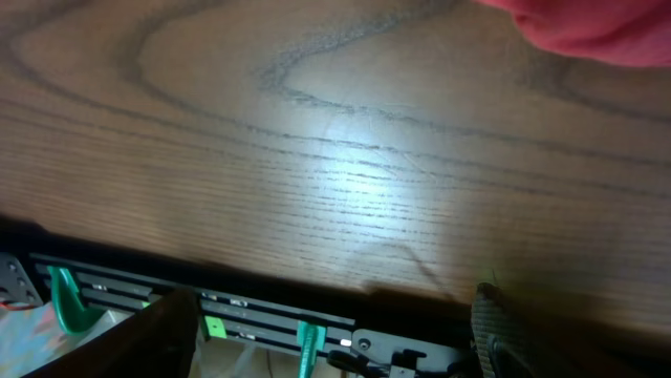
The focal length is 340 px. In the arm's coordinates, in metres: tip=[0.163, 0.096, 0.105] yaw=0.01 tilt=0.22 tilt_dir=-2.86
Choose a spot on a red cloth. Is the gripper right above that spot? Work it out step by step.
Red cloth: at (613, 32)
Where the gripper would land: (376, 152)
Gap right in the image ≈ 0.093 m
Gap up in the image ≈ 0.067 m
Image right, in the arm's axes = (cos(yaw), sin(yaw)) = (cos(0.01), sin(0.01)) = (1.000, 0.010)
Image up, in the arm's axes = (-sin(yaw), cos(yaw)) = (-0.010, 1.000)
Move = gap right × image right + gap up × image up = 0.093 × (1.000, 0.010) + 0.067 × (-0.010, 1.000) = (0.092, 0.068) m
Goal = tip + move = (0.163, 0.096) + (0.092, 0.068) = (0.255, 0.164) m
Distance to move = √(0.092² + 0.068²) = 0.114 m
Lined up (within 0.02 m)? 0.114 ≥ 0.02, so no
